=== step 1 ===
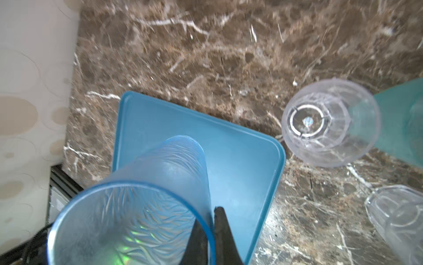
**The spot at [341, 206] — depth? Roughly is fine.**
~23 centimeters

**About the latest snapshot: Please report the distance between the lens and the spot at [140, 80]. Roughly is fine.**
~35 centimeters

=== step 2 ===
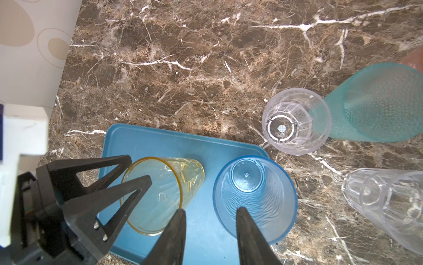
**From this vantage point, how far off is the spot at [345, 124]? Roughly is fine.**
~17 centimeters

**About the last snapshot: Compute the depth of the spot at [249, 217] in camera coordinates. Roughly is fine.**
~8 centimeters

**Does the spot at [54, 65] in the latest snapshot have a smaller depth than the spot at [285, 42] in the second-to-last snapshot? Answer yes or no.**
no

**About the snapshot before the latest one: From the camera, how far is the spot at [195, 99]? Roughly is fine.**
~30 centimeters

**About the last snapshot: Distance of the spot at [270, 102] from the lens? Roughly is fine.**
~21 centimeters

